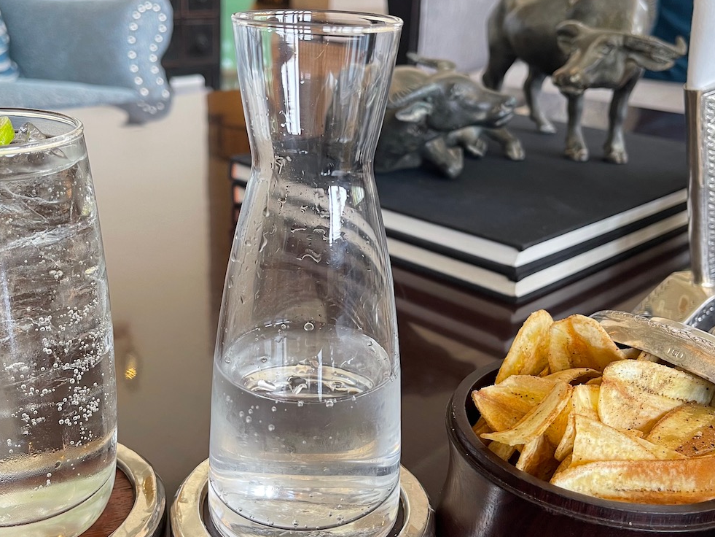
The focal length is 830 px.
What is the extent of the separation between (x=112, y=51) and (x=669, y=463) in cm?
200

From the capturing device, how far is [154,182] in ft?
2.89

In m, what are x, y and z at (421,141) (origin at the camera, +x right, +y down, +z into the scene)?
(0.06, -0.12, 0.80)

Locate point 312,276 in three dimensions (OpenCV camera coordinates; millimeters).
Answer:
(-19, 4, 339)

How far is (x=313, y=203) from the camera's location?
0.33 m

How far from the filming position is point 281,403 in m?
0.32

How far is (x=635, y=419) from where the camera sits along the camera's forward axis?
1.14 ft

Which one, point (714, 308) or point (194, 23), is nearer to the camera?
point (714, 308)

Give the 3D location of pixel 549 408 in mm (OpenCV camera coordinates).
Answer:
(75, 55, 328)

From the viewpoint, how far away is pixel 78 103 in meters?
1.93

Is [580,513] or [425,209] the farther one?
[425,209]

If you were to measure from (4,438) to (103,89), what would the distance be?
74.4 inches

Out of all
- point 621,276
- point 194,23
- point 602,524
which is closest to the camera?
point 602,524

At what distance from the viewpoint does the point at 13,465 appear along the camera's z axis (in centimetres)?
31

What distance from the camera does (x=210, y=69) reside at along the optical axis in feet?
10.9

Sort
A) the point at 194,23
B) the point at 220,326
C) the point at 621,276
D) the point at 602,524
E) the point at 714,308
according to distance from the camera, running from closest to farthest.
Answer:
the point at 602,524, the point at 220,326, the point at 714,308, the point at 621,276, the point at 194,23

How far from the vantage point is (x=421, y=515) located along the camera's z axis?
37cm

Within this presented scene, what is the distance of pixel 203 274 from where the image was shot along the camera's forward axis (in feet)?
2.14

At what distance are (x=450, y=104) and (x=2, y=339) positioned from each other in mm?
585

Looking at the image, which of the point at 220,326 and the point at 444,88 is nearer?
the point at 220,326

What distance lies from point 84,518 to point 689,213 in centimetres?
45

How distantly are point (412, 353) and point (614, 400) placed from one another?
0.71ft

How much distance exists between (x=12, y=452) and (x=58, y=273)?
7 centimetres
